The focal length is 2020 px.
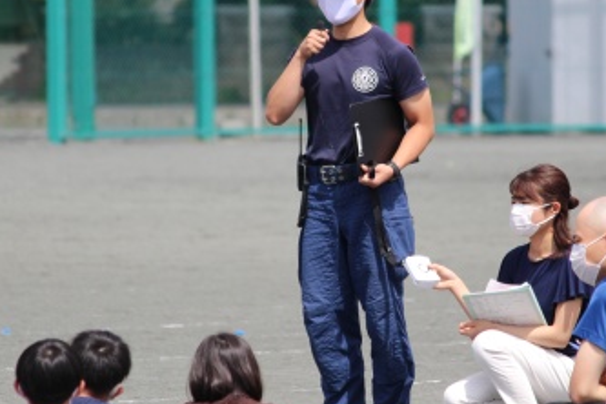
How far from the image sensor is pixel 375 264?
8017 mm

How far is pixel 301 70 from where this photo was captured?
26.8ft

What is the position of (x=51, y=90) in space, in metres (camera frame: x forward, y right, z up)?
(26.51, -3.29, 1.46)

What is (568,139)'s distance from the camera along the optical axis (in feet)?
88.7

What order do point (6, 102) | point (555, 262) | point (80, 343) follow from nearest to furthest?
1. point (80, 343)
2. point (555, 262)
3. point (6, 102)

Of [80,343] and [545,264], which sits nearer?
[80,343]

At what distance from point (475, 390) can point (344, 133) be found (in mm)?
1146

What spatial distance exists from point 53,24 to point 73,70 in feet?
2.14

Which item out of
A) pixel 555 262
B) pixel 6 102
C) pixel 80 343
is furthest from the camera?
pixel 6 102

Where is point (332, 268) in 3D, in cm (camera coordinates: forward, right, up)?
(810, 12, -27)

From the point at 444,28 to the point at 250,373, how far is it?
2164cm

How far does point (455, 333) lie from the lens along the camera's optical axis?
11181 millimetres

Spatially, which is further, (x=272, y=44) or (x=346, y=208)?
(x=272, y=44)

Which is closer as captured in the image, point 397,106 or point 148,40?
point 397,106

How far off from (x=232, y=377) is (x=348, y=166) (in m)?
2.11

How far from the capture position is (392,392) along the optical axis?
8.01m

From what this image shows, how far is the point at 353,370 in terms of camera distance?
813cm

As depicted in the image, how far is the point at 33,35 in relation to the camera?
87.9 feet

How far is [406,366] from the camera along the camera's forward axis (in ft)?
26.3

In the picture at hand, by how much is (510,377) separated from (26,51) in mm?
19843

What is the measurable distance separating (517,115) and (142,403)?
1970 centimetres

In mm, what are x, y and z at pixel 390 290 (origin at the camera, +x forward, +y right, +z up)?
(8049, 347, -351)

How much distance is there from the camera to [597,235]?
257 inches
